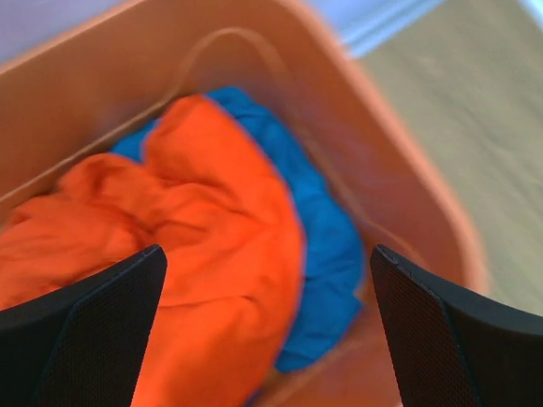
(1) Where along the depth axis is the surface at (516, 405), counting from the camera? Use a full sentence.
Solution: Looking through the camera, the surface at (516, 405) is about 5.9 cm away.
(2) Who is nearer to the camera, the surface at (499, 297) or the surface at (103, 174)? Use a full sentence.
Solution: When the surface at (499, 297) and the surface at (103, 174) are compared by distance to the camera, the closer is the surface at (103, 174).
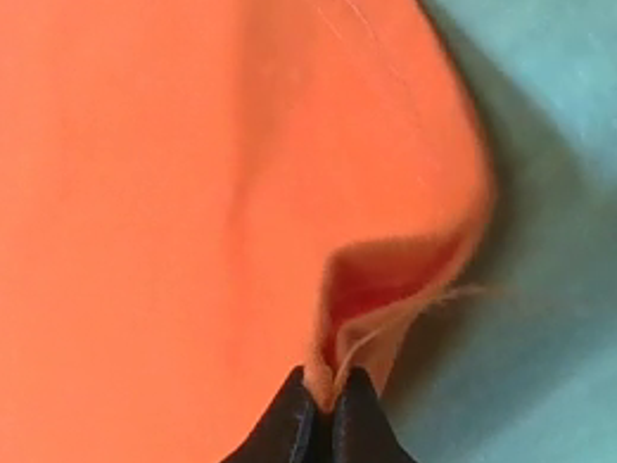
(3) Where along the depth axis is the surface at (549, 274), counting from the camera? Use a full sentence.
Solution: Looking through the camera, the surface at (549, 274) is about 18.4 cm away.
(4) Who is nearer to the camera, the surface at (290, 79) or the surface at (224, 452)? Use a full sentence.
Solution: When the surface at (290, 79) and the surface at (224, 452) are compared by distance to the camera, the closer is the surface at (290, 79).
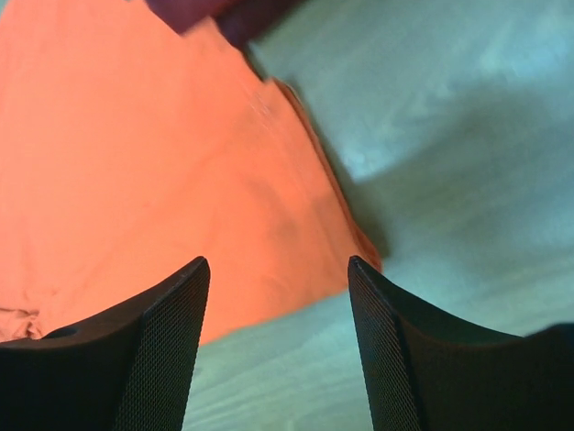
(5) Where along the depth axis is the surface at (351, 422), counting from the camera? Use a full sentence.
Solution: Looking through the camera, the surface at (351, 422) is about 23.0 cm away.
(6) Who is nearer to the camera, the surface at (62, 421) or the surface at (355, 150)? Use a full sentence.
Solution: When the surface at (62, 421) and the surface at (355, 150) are compared by distance to the camera, the closer is the surface at (62, 421).
